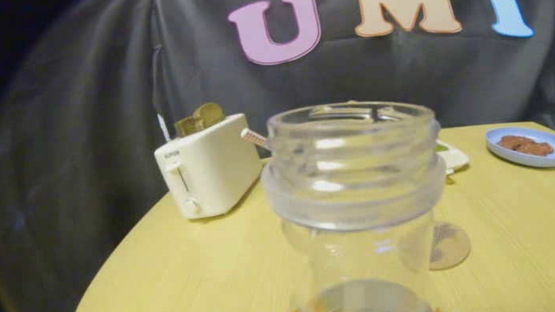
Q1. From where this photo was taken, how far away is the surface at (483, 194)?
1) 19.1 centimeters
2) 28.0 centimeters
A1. 2)

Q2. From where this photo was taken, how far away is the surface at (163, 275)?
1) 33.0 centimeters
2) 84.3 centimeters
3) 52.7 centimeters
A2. 1)

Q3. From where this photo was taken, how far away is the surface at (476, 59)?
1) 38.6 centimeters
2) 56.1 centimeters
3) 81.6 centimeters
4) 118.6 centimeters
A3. 2)

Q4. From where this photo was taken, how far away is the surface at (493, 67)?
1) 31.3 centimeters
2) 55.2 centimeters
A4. 2)

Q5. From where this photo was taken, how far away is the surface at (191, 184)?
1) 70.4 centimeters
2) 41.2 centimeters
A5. 2)

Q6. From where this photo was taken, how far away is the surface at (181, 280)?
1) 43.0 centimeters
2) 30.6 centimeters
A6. 2)

